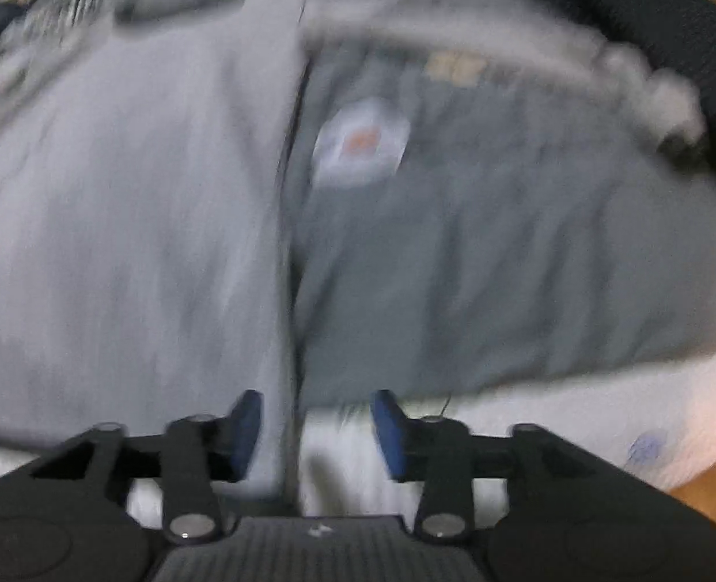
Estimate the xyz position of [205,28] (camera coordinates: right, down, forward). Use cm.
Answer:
(-17.6, -31.8, 42.0)

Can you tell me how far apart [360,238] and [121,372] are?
0.15 metres

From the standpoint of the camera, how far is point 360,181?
0.27 metres

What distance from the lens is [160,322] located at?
0.22 m

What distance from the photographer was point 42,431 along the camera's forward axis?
0.18 metres

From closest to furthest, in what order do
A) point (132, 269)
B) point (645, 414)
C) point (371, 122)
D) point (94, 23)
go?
point (645, 414), point (132, 269), point (371, 122), point (94, 23)

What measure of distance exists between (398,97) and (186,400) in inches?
10.74

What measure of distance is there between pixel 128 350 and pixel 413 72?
1.039ft

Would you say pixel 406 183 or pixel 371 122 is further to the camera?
pixel 371 122

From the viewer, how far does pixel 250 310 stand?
0.22m

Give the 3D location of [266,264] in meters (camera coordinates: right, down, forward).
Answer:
(-0.051, -0.015, 0.237)

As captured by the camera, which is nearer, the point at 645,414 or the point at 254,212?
the point at 645,414

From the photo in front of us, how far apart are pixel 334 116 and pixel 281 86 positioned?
6.4cm

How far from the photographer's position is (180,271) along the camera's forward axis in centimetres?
23.5

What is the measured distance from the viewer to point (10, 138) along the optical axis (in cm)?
31.8

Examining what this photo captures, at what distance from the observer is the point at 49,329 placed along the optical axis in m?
0.21

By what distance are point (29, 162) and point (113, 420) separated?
0.28m

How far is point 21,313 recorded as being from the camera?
22.0cm

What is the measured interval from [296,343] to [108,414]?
10.9 centimetres

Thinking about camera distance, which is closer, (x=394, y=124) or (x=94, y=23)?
(x=394, y=124)

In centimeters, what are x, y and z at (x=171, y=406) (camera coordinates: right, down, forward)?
(-9.2, 5.8, 19.3)

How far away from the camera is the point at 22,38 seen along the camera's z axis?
0.42m

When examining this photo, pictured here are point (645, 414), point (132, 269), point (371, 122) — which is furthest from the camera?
point (371, 122)
